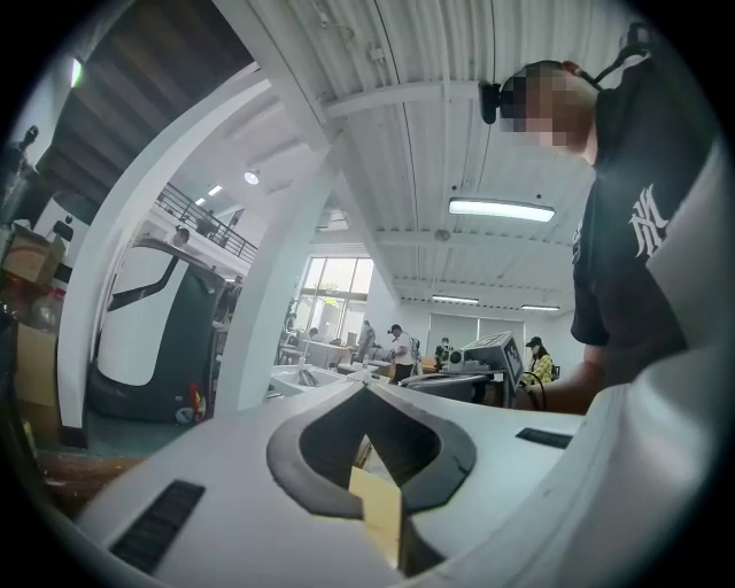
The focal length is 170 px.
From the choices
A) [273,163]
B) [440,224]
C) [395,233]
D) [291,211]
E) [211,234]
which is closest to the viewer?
[291,211]

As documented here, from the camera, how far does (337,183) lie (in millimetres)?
1665

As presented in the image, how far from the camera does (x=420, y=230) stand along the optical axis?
253.3 centimetres

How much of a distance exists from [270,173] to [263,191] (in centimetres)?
92.2

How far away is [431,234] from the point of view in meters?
2.48

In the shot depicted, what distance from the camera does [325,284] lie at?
543.9 cm

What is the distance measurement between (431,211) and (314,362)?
2.75 m

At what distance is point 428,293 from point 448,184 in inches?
115.18

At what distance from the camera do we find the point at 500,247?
87.04 inches

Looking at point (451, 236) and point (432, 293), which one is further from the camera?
point (432, 293)

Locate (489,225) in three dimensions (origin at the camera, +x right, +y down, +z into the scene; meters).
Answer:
(1.713, -0.991, 2.084)

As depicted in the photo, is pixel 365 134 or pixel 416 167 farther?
pixel 416 167

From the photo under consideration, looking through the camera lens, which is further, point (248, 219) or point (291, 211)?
point (248, 219)

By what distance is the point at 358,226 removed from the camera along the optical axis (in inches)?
93.07

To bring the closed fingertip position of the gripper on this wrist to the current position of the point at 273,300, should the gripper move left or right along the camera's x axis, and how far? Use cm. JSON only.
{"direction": "left", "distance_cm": 54.7}

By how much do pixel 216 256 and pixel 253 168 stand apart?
3.09 metres

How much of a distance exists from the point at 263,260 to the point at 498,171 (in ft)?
7.46

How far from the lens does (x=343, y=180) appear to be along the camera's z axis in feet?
5.32

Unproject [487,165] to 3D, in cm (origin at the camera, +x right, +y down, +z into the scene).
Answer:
(119.3, -130.7, 131.0)

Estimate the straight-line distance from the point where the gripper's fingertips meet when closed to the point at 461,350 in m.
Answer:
0.18

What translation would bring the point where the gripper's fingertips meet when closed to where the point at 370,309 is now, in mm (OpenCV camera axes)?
(32, 355, 4856)

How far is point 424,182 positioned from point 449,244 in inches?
40.98

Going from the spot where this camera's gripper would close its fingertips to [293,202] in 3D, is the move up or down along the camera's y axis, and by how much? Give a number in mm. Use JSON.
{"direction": "up", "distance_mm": 687}

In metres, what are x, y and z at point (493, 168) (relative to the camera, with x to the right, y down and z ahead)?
(1.261, -1.294, 1.308)

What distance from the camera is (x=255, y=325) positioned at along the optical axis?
2.651 ft

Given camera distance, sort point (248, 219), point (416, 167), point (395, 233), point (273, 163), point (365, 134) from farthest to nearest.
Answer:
1. point (248, 219)
2. point (273, 163)
3. point (395, 233)
4. point (416, 167)
5. point (365, 134)

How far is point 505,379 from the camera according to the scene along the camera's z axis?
0.17 m
